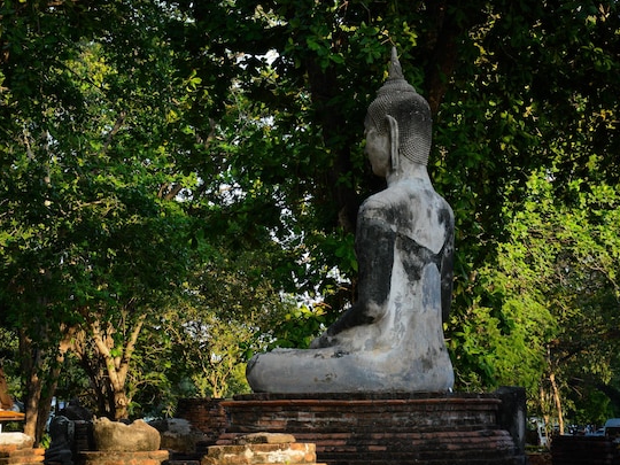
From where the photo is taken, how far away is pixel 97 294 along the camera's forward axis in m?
19.3

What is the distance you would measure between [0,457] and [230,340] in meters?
15.0

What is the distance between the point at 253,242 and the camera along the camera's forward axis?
1286 cm

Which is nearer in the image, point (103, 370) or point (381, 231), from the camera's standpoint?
point (381, 231)

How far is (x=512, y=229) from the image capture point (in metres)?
19.4

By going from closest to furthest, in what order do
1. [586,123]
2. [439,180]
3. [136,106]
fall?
1. [439,180]
2. [586,123]
3. [136,106]

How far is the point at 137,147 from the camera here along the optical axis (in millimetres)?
18669

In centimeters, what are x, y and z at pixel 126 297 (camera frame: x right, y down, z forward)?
(-394, 141, 2347)

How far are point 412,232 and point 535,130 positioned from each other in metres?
7.93

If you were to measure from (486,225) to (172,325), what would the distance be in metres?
16.5

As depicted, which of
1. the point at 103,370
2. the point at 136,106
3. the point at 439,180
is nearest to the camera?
the point at 439,180

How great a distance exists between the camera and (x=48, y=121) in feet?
49.6

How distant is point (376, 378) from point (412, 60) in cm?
533

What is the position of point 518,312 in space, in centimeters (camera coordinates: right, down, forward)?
(372, 144, 1962)

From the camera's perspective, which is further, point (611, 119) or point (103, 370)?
point (103, 370)

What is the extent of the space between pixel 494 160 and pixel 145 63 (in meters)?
4.99

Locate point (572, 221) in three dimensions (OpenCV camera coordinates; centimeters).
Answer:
(488, -21, 2043)

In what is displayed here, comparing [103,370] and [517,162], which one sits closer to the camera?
[517,162]

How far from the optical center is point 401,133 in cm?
783

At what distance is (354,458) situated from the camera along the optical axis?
6.61 meters

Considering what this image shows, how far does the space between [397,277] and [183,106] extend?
7122 millimetres

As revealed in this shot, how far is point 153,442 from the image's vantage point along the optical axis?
8.94 metres

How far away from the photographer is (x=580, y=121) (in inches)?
581
